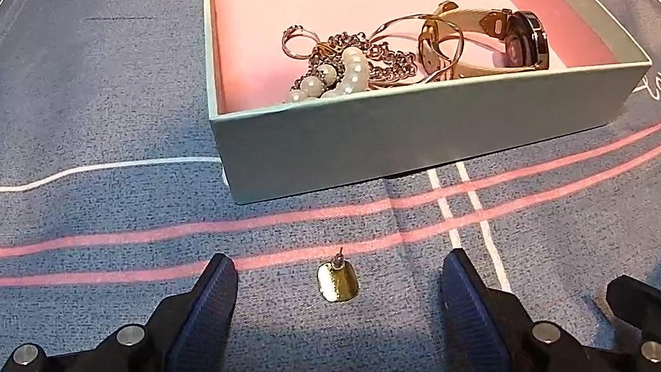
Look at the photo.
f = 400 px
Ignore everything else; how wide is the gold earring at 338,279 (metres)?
approx. 0.013 metres
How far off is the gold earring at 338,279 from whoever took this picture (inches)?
approx. 5.0 inches
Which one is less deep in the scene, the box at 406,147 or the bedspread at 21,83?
the box
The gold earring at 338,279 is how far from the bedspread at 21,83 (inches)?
approx. 8.0 inches
